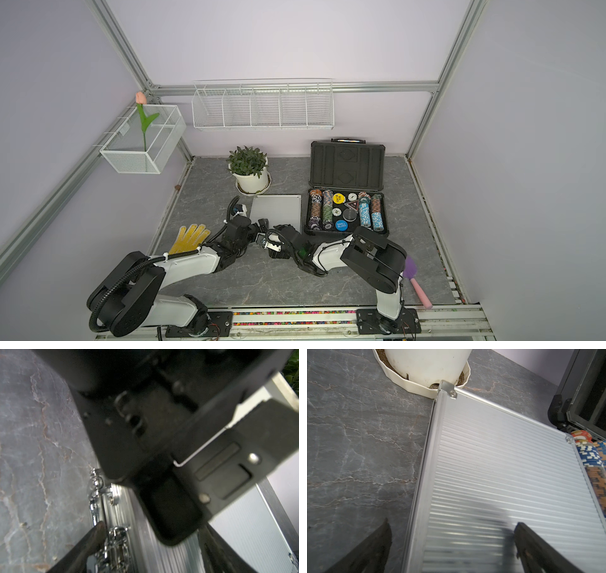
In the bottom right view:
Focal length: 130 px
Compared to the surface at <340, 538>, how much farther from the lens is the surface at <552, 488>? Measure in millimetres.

35 mm, approximately.

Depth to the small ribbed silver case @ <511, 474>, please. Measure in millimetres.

The depth is 124 mm.

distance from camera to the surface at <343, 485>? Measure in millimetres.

Approximately 118 mm.

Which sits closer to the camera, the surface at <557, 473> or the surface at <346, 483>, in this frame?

Closer: the surface at <346, 483>

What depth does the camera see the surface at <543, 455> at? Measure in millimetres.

Depth: 155 mm.

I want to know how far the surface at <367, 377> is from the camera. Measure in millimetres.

Roughly 171 mm.

